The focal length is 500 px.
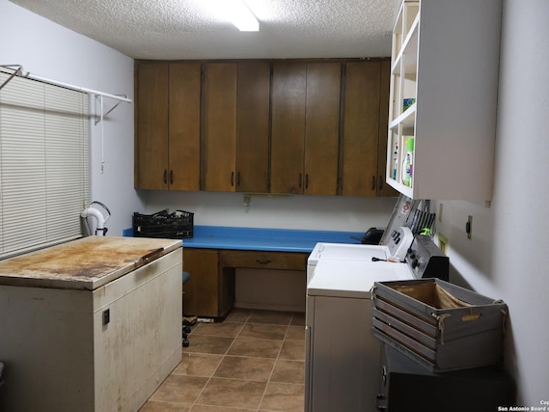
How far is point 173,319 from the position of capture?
348 centimetres

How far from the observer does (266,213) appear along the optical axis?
16.3 ft

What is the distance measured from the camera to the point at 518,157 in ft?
5.53

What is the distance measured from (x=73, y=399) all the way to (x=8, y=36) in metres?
2.14

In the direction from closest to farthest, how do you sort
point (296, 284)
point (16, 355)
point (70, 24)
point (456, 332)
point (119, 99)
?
point (456, 332), point (16, 355), point (70, 24), point (119, 99), point (296, 284)

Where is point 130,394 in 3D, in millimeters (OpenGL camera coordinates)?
(-832, -1089, -2863)

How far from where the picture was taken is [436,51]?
1932 mm

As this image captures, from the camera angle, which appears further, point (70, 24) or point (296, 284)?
point (296, 284)

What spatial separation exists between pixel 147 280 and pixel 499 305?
2047 mm

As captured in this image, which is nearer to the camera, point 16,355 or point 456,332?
point 456,332

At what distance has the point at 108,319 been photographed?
2.58m

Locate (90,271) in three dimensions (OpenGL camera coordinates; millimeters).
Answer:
(-972, -346, -2607)

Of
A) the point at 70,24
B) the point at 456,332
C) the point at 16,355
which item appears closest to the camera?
the point at 456,332

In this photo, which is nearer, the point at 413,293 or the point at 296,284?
the point at 413,293

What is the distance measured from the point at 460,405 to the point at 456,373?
10 cm

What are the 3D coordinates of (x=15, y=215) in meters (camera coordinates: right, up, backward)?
(-1.63, -0.06, -3.11)

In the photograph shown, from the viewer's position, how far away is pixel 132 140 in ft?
15.5

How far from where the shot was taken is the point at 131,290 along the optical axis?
2.84m

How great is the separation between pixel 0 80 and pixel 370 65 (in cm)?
291

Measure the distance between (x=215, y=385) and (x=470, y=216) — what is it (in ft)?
6.69

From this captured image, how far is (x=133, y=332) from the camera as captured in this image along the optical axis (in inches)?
113

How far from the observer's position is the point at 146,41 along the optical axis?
3970 mm

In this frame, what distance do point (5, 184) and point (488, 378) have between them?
2805 millimetres
